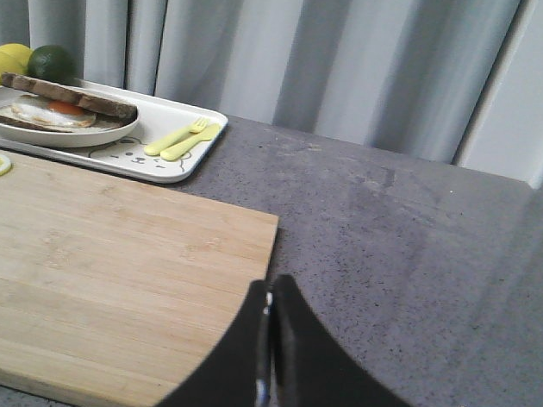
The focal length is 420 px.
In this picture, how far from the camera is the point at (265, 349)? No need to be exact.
80 millimetres
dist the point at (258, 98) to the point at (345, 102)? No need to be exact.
156 millimetres
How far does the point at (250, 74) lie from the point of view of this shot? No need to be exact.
750 millimetres
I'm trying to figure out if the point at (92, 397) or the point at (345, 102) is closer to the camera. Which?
the point at (92, 397)
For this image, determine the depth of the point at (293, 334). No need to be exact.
83 millimetres
